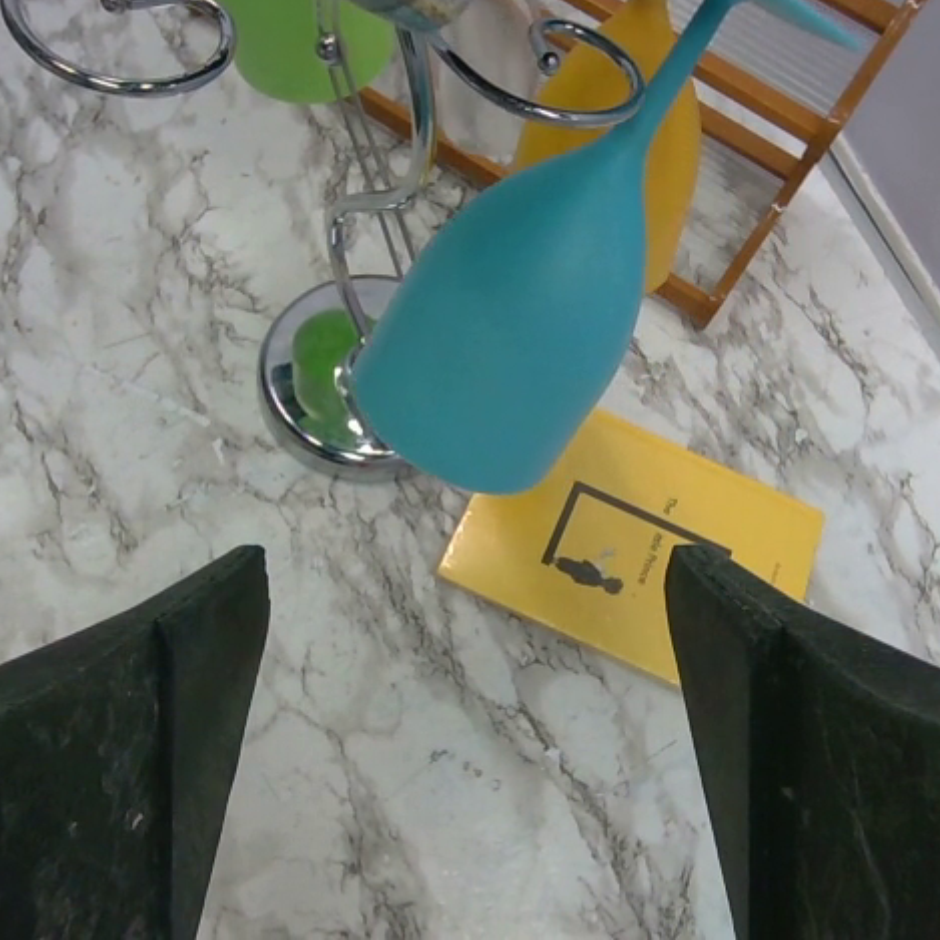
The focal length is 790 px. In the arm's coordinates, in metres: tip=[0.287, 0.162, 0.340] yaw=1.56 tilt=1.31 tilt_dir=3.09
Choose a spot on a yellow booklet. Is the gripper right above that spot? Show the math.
Yellow booklet: pixel (570, 554)
Going straight down, the gripper lands at: (399, 733)
Gap right in the image ~ 0.099 m
Gap up in the image ~ 0.104 m
Image right, in the arm's axes = (cos(yaw), sin(yaw)) = (cos(1.56), sin(1.56)) = (0.011, 1.000)
Image up, in the arm's axes = (-sin(yaw), cos(yaw)) = (-1.000, 0.011)
Move = gap right * image right + gap up * image up = 0.099 * (0.011, 1.000) + 0.104 * (-1.000, 0.011) = (-0.103, 0.100) m
Goal = tip + move = (0.287, 0.162) + (-0.103, 0.100) = (0.184, 0.262) m
Length of the move = sqrt((-0.103)**2 + 0.100**2) = 0.144 m
Lined up (within 0.02 m)? 0.144 >= 0.02, so no
